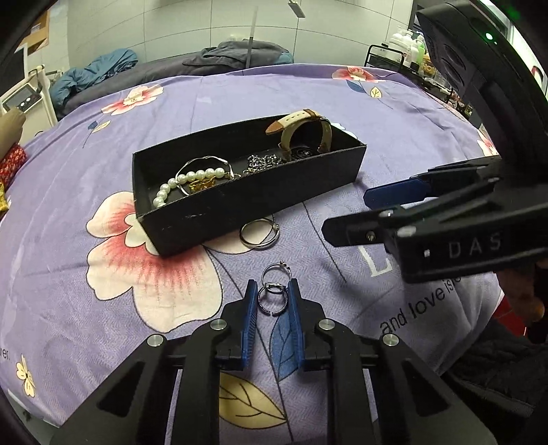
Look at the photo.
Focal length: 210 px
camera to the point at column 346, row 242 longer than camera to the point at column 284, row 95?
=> No
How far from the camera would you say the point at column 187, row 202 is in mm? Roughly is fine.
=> 115 millimetres
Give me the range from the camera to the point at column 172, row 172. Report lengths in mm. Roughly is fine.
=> 184 millimetres
